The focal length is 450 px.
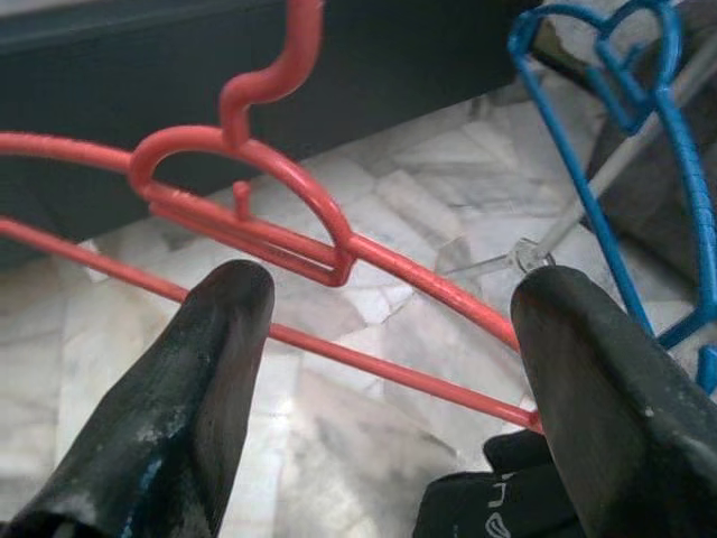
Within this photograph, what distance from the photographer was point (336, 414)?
84.9cm

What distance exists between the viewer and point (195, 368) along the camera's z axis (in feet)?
0.207

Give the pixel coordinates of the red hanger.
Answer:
(280,225)

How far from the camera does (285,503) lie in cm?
74.8

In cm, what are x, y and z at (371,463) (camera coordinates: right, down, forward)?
(1.8, 34.7, 80.0)

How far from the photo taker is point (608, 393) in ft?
0.217

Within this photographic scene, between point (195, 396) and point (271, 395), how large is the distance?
0.846 metres

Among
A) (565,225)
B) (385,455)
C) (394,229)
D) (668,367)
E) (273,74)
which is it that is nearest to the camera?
(668,367)

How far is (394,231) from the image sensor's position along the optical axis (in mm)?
1145

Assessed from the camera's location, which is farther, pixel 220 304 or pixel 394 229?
pixel 394 229

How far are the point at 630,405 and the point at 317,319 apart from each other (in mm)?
922

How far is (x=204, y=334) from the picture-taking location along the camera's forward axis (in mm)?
68

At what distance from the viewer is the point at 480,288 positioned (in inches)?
41.50

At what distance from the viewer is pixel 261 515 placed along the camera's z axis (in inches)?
28.90

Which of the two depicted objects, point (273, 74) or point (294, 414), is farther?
point (294, 414)

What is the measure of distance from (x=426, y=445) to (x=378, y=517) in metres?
0.151

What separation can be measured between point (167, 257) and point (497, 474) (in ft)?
2.764

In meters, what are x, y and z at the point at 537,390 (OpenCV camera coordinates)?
(0.038, 0.026, 0.096)
